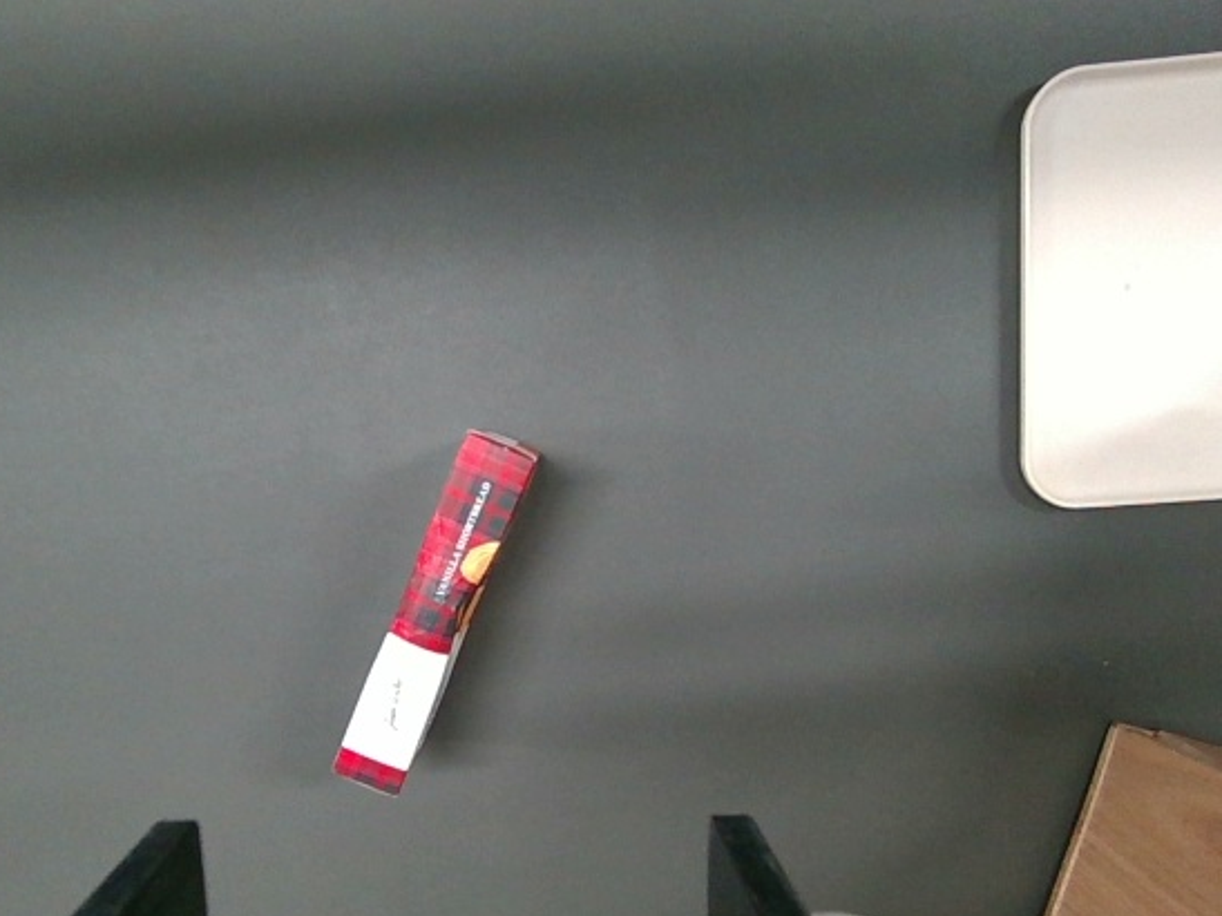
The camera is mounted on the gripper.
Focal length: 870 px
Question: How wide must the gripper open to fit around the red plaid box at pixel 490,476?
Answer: About 42 mm.

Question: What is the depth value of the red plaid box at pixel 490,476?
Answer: About 470 mm.

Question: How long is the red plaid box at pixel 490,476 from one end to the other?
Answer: About 220 mm.

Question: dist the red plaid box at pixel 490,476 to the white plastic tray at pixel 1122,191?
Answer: About 420 mm.

